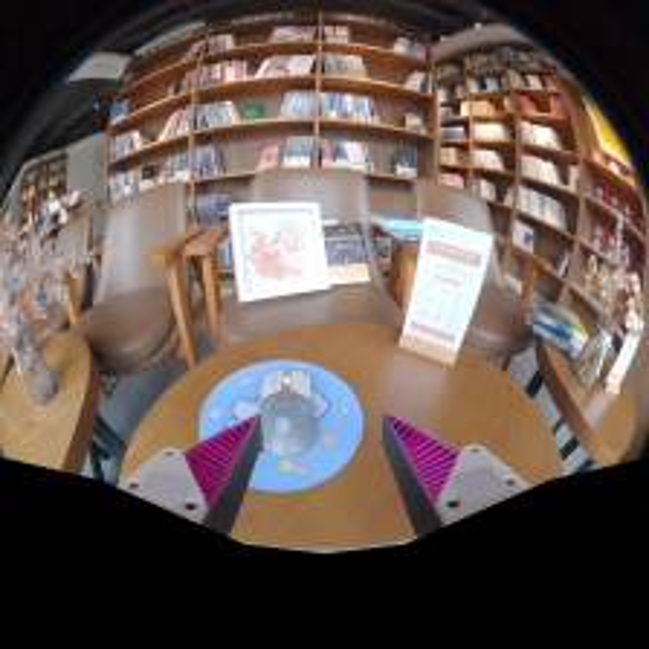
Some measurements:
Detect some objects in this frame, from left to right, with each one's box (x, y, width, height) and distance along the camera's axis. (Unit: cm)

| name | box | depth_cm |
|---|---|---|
| brown leather chair | [70, 183, 133, 194] | 66.8 |
| wooden side table | [119, 322, 443, 226] | 31.4 |
| round blue mouse pad | [200, 359, 162, 134] | 30.3 |
| brown leather chair | [217, 168, 186, 180] | 84.9 |
| white picture frame | [229, 203, 101, 98] | 73.8 |
| book | [258, 145, 20, 26] | 157.3 |
| gray computer mouse | [261, 371, 58, 87] | 24.1 |
| book | [324, 223, 47, 61] | 84.0 |
| book | [394, 151, 23, 26] | 155.8 |
| white menu sign | [400, 217, 93, 148] | 31.8 |
| brown leather chair | [414, 180, 119, 179] | 64.6 |
| book | [513, 223, 23, 29] | 165.5 |

